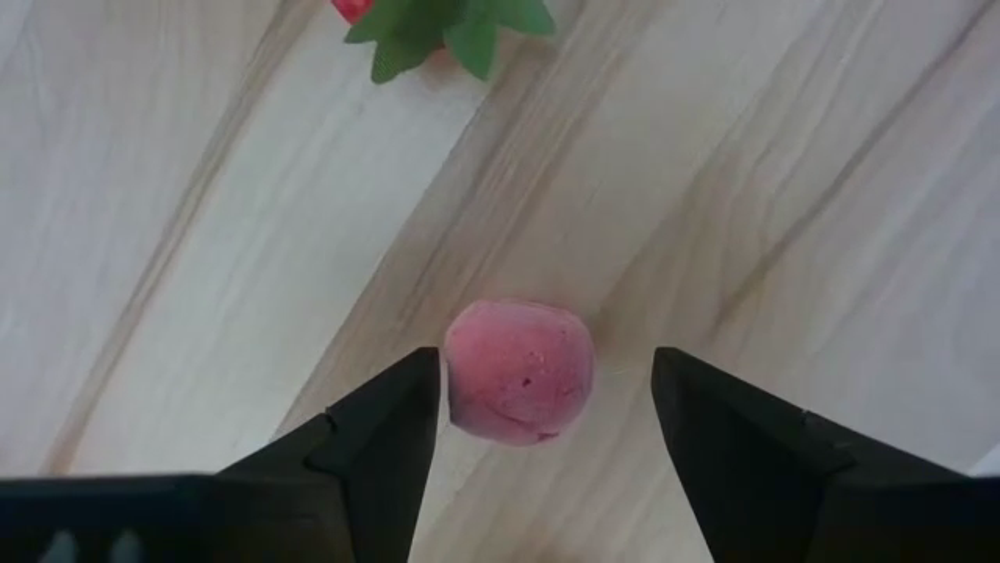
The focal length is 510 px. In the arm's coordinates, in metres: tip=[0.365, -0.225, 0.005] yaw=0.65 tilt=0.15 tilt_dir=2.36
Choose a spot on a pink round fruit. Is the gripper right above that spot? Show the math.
Pink round fruit: at (519, 372)
Where the gripper would land: (550, 374)
Gap right in the picture ≈ -0.006 m
Gap up in the picture ≈ 0.005 m
Picture right, in the arm's axes = (cos(yaw), sin(yaw)) = (cos(0.65), sin(0.65)) = (0.796, 0.605)
Picture up, in the arm's axes = (-sin(yaw), cos(yaw)) = (-0.605, 0.796)
Move = gap right × picture right + gap up × picture up = -0.006 × (0.796, 0.605) + 0.005 × (-0.605, 0.796) = (-0.008, 0.000) m
New position = tip + move = (0.365, -0.225) + (-0.008, 0.000) = (0.357, -0.225) m
Distance to move = √((-0.008)² + 0.000²) = 0.008 m
Lined up (within 0.02 m)? 0.008 < 0.02, so yes
